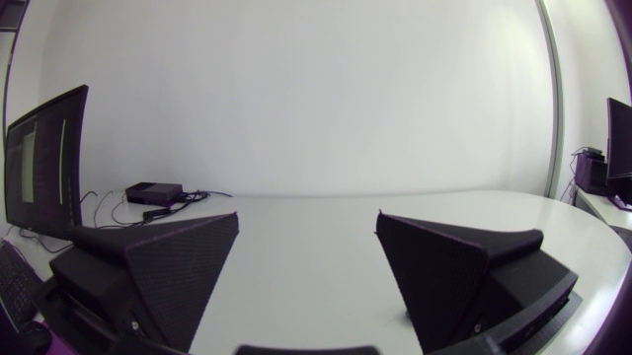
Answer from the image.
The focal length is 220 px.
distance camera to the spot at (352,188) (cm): 80
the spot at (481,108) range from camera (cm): 71
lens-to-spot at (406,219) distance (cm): 8
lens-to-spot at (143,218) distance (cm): 56
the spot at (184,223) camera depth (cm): 7
